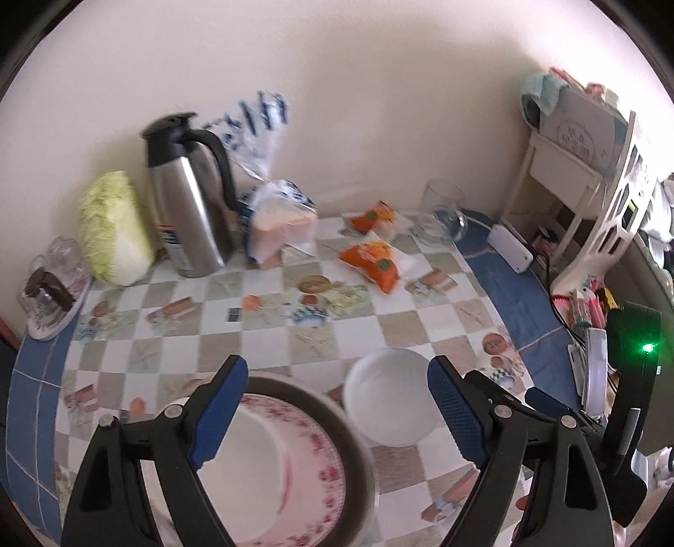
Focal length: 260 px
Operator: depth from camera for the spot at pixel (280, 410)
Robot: ~23.7 centimeters.
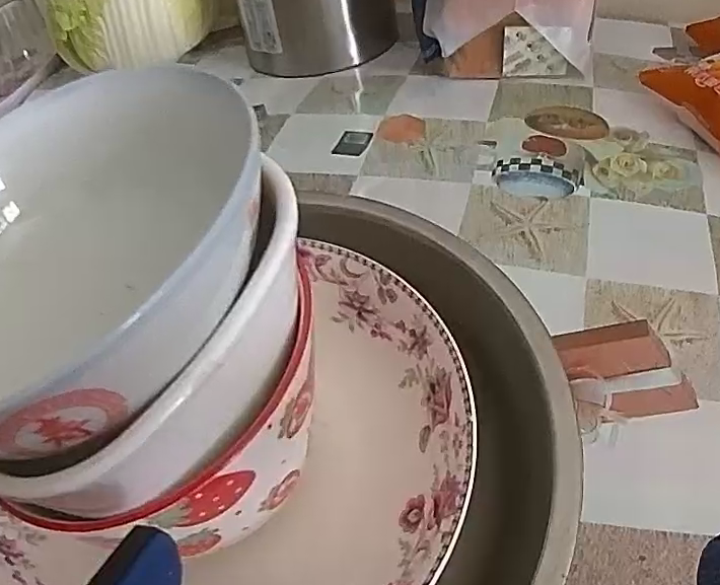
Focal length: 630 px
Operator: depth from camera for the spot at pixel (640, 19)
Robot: ~47.7 centimeters.
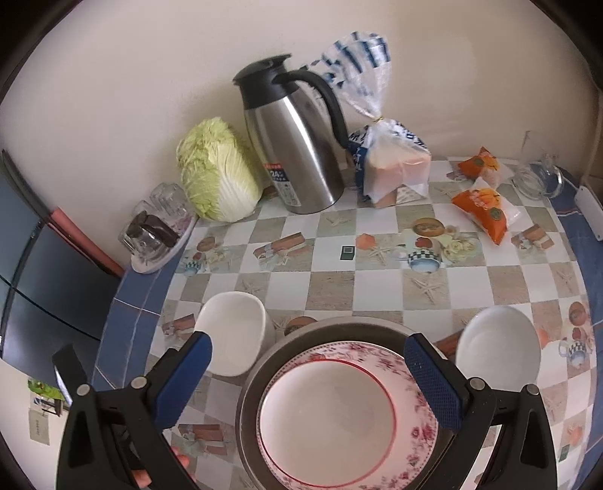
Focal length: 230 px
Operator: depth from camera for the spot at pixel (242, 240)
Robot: ~43.7 centimeters.
